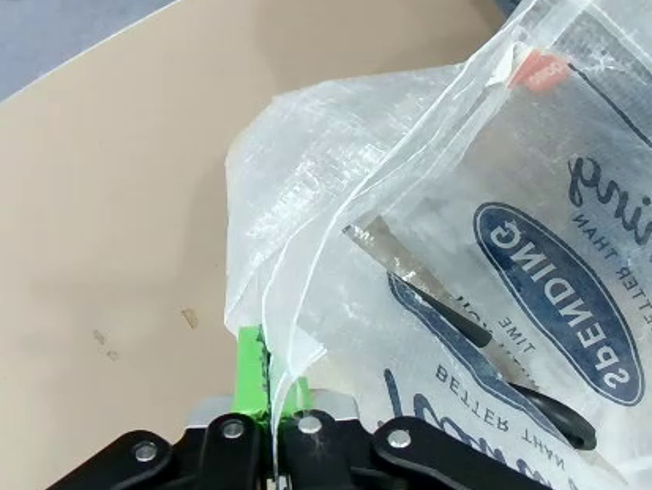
(1) What's the distance to the surface at column 109, row 2 from the camera position, in inches? Just the number.
Solution: 49.0
(2) What's the z-distance of the surface at column 206, row 237 from the camera, in inches? Just the number.
Solution: 14.0
(3) depth check: the surface at column 228, row 474 vs the surface at column 63, row 263, which is farther
Solution: surface at column 63, row 263
(4) The surface at column 46, row 206 or the surface at column 441, row 212, farther from camera?
Solution: surface at column 46, row 206
